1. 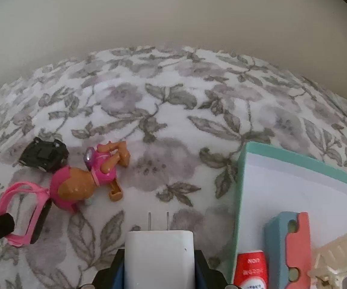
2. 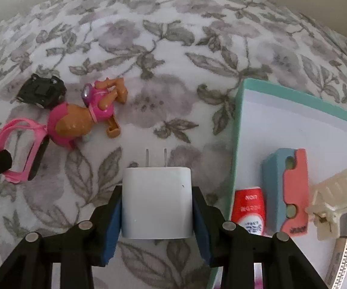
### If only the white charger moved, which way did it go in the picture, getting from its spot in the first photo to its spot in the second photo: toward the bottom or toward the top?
Toward the top.

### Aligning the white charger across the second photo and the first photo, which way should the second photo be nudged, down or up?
Down.

